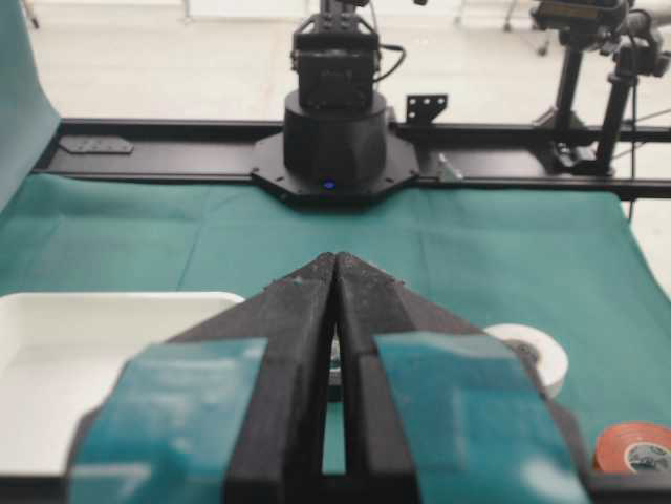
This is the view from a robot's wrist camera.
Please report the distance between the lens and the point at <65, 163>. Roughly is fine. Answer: 87cm
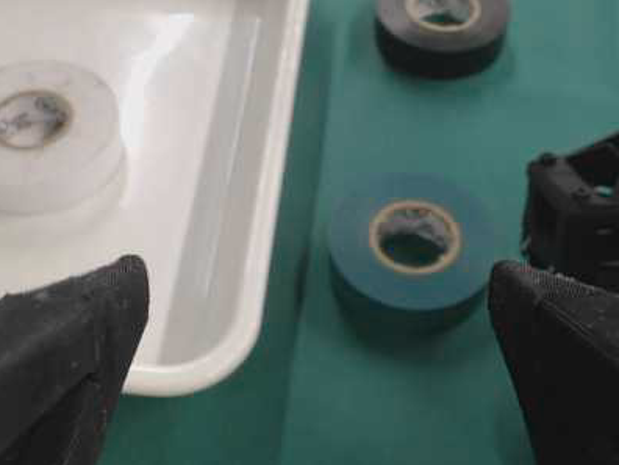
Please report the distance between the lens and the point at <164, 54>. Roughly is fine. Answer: 50cm
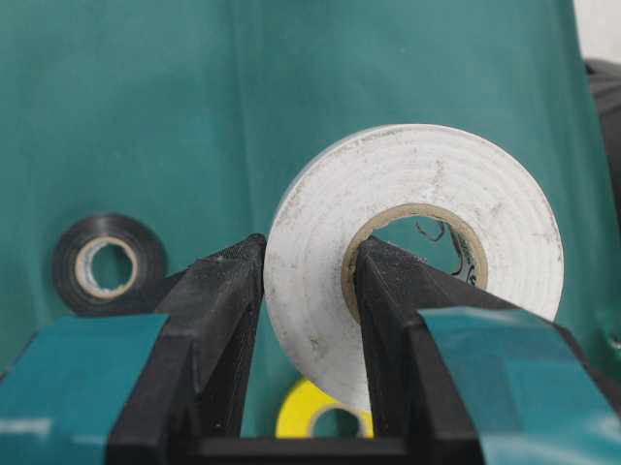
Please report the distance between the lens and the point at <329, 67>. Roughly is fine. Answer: 42cm
